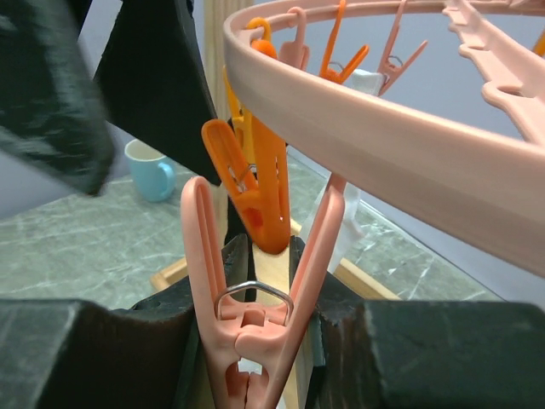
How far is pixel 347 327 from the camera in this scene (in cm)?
3.7

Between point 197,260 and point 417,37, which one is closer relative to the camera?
point 197,260

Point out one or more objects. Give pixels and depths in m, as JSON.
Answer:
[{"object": "pink clip", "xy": [247, 316], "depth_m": 0.079}]

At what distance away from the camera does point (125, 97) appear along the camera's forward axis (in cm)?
14.9

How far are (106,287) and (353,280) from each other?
36.6cm

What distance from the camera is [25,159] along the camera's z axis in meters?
0.075

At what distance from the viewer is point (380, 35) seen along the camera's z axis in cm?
53.4

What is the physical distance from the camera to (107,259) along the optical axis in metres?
0.530

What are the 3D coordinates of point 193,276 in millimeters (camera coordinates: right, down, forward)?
(-18, 16, 72)

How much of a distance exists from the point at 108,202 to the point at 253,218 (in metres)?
0.592

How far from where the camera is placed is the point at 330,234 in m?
0.067

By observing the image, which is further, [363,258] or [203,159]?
[363,258]

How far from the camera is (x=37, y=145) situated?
0.244 feet

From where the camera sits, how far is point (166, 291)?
8.5 centimetres

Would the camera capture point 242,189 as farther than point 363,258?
No

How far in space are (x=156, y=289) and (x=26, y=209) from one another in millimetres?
354

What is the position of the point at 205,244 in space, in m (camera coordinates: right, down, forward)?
(-0.016, 0.009, 0.071)

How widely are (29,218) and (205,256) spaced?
0.663 m
